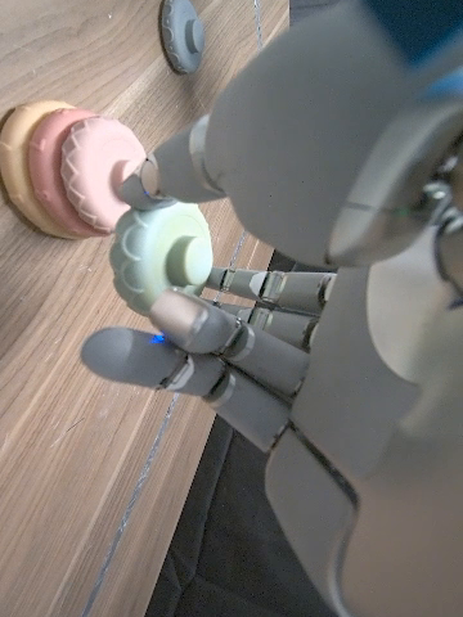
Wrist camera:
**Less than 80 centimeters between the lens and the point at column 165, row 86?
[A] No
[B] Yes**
B

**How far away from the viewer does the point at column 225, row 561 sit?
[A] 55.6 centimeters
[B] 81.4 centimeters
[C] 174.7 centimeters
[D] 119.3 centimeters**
A

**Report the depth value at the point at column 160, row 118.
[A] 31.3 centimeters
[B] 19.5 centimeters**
A

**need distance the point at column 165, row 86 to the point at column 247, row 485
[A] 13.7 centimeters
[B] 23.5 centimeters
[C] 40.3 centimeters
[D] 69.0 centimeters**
D

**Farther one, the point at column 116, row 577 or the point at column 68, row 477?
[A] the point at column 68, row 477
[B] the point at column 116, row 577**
B

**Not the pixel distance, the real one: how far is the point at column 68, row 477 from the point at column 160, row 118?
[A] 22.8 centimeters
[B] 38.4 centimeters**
B

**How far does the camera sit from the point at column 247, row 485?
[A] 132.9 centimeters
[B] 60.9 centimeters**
B

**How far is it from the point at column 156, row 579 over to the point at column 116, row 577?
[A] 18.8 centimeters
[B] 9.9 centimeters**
A

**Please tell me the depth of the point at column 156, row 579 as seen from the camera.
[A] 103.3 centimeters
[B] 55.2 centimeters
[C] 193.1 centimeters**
B

